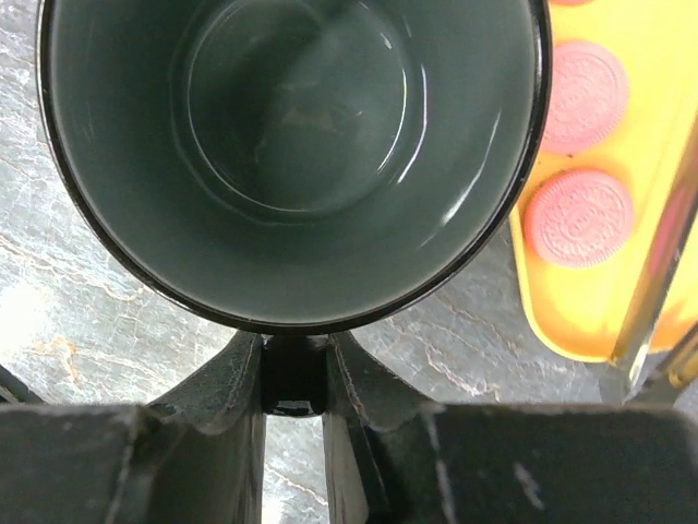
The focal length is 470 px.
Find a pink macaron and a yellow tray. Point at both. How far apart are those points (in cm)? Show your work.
Pink macaron: at (589, 97), depth ≈ 19.1 cm
Yellow tray: at (660, 33), depth ≈ 18.8 cm
Difference across the image ≈ 3.7 cm
Depth difference = 19.1 − 18.8 = 0.3 cm
Distance = √(difference across the image² + depth difference²) = √(3.7² + 0.3²) = 3.7 cm
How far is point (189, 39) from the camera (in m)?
0.133
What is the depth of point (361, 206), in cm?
13.9
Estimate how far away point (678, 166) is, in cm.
18.9
